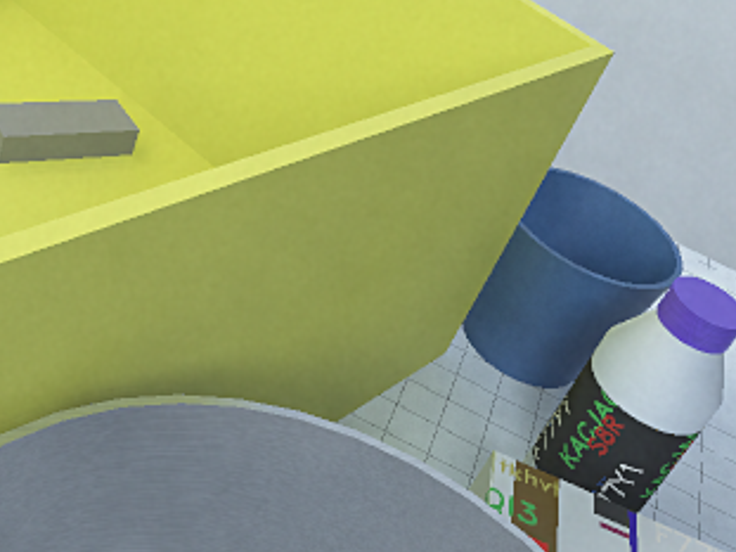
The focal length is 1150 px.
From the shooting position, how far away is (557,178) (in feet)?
1.919

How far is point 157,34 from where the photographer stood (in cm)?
60.4

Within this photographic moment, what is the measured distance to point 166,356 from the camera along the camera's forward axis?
325 millimetres

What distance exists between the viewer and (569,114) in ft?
1.559

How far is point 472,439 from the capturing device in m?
0.522

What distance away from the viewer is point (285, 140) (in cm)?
57.3

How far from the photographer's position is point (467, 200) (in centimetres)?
44.4

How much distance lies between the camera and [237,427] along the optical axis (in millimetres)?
315

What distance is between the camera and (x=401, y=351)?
1.653 ft
